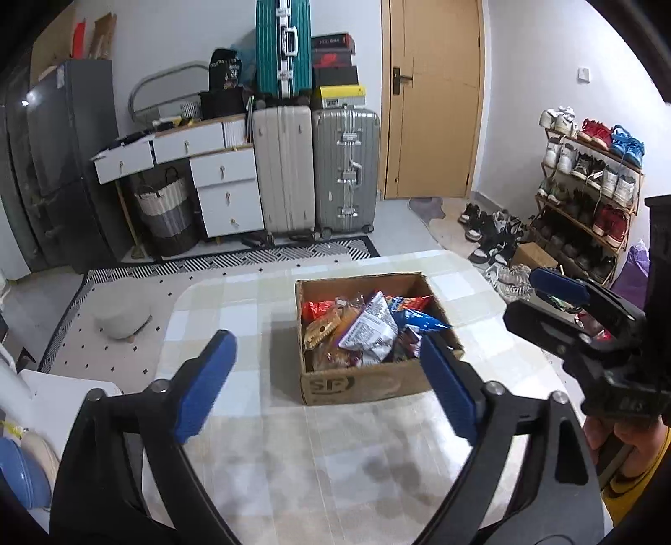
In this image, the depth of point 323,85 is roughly 1.32 m.
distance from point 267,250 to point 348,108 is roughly 1.06 m
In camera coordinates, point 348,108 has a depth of 1.39 m.
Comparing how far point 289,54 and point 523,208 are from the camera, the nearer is point 289,54.
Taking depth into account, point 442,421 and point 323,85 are 1.69 m apart.
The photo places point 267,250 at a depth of 1.71 m.
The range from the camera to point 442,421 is 0.36 m.
